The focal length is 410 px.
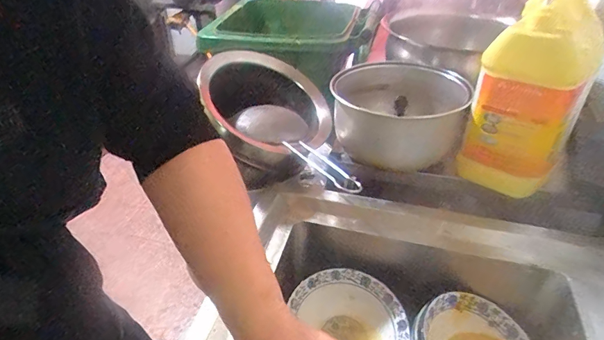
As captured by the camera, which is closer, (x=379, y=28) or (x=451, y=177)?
(x=451, y=177)

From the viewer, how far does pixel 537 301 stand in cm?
65.4

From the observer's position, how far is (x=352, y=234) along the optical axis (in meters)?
0.68

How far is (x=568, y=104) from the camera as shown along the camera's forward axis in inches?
23.20

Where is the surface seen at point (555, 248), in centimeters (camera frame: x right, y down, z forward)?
(38.7, 12.0, 64.2)

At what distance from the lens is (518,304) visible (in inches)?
26.55

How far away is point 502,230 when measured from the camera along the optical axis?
25.75 inches

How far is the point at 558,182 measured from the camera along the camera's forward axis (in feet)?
2.32

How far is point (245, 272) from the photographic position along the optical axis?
35.8 cm

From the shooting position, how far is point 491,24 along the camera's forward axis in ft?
3.26

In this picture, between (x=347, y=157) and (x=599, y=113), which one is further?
(x=599, y=113)

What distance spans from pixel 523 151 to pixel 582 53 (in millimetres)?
150

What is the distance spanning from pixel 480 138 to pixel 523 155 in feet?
0.21

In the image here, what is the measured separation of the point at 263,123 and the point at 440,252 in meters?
0.40

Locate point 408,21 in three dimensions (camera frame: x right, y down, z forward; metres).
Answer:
(0.305, -0.425, 1.200)

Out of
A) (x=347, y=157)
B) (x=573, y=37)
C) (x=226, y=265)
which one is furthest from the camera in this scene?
(x=347, y=157)

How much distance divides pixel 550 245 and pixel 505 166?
13.7 centimetres

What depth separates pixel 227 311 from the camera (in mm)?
366

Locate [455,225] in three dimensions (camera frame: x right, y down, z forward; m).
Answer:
(0.245, 0.088, 0.664)

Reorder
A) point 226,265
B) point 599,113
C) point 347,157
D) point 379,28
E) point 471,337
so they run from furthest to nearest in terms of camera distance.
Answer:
1. point 379,28
2. point 599,113
3. point 347,157
4. point 471,337
5. point 226,265

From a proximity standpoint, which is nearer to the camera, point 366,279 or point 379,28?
point 366,279

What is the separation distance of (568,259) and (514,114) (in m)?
0.24

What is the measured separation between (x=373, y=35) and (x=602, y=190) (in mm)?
778
